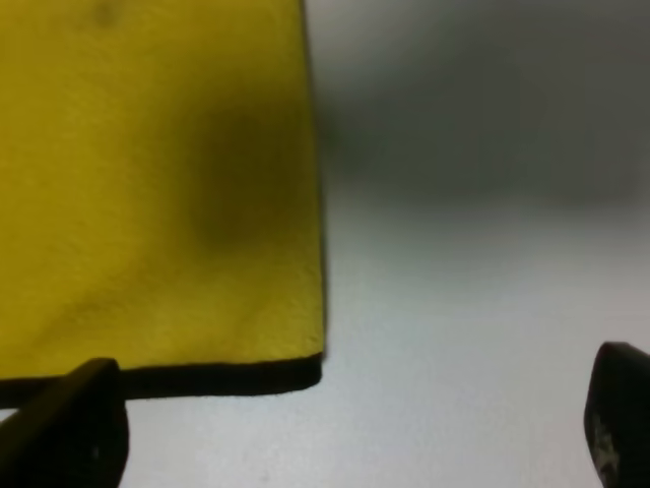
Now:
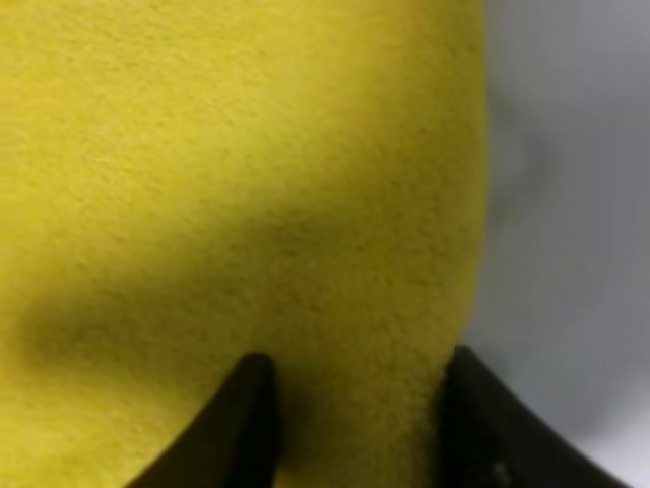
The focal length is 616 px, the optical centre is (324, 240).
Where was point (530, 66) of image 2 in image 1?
[370, 42]
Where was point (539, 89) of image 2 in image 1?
[378, 56]
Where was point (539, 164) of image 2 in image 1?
[384, 104]
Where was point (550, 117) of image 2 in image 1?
[387, 73]
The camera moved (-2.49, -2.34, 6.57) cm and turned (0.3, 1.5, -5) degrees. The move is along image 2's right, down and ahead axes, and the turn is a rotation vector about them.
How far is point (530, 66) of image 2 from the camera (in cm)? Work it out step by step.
Same point in image 1: (370, 42)
Lens distortion: small
Without the rotation = (370, 42) rotated by (-0.3, -1.5, 5) degrees = (371, 50)
Parallax in x = 371 - 530 = -159 px
Pixels from centre = 371 - 324 = 47 px
Depth = (focal length * move right - pixels from centre * move ahead) / parallax = (616 * (-2.49) - 47 * 6.57) / (-159) = (-1533.84 - 308.79) / (-159) = -1842.63 / (-159) = 11.6 cm
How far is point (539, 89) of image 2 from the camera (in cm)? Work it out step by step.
Same point in image 1: (378, 56)
Lens distortion: small
Without the rotation = (378, 56) rotated by (-0.3, -1.5, 5) degrees = (377, 65)
Parallax in x = 377 - 539 = -162 px
Pixels from centre = 377 - 324 = 53 px
Depth = (focal length * move right - pixels from centre * move ahead) / parallax = (616 * (-2.49) - 53 * 6.57) / (-162) = (-1533.84 - 348.21) / (-162) = -1882.05 / (-162) = 11.6 cm
